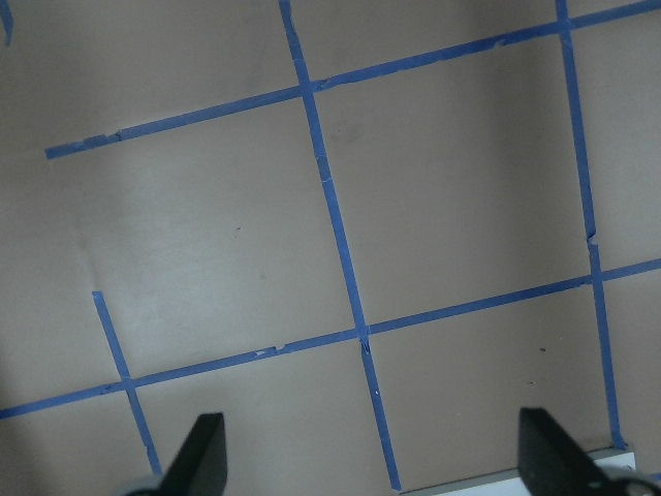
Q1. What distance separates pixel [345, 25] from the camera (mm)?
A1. The camera is 425 millimetres from pixel [345, 25].

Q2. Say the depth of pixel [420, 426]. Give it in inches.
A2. 19.8 inches, roughly.

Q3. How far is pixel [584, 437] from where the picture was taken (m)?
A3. It's 0.508 metres away.

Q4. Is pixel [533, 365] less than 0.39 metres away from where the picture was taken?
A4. no

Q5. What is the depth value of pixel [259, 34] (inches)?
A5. It's roughly 16.8 inches from the lens.

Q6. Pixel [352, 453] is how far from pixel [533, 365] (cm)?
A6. That's roughly 21.0 centimetres.

